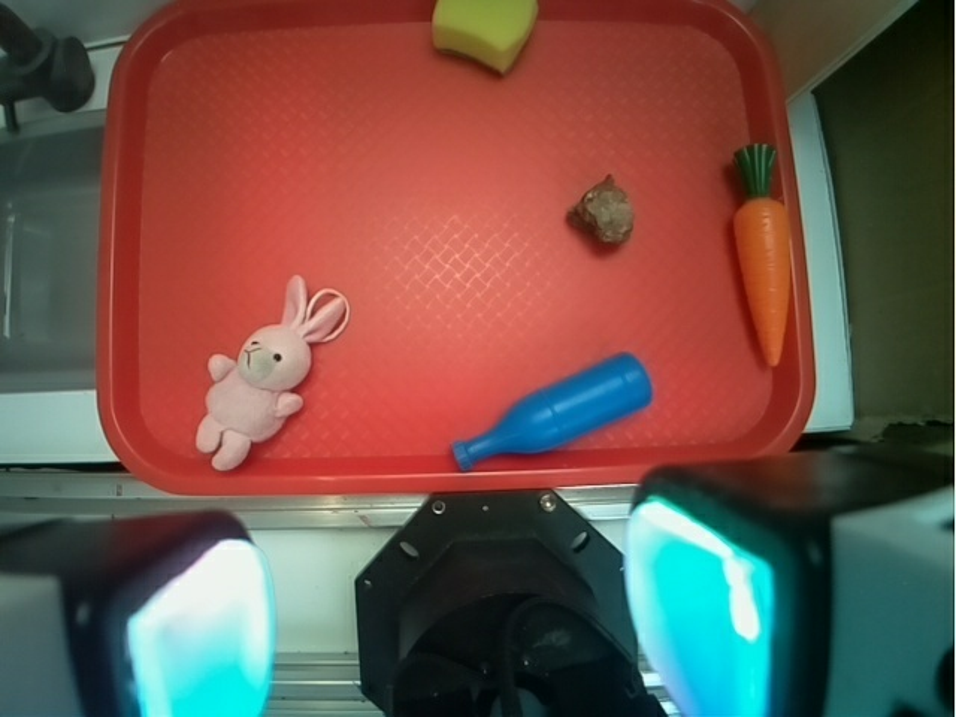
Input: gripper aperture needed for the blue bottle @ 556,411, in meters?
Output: About 0.031 meters.
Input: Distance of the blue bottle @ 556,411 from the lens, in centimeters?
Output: About 24.9 centimeters.
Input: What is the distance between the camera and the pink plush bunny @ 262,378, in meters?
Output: About 0.259 meters.
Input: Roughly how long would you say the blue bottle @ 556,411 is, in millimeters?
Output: About 108 millimeters.
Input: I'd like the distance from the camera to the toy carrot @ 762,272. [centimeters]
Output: About 27.3 centimeters.
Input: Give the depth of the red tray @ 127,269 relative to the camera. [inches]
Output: About 10.9 inches.
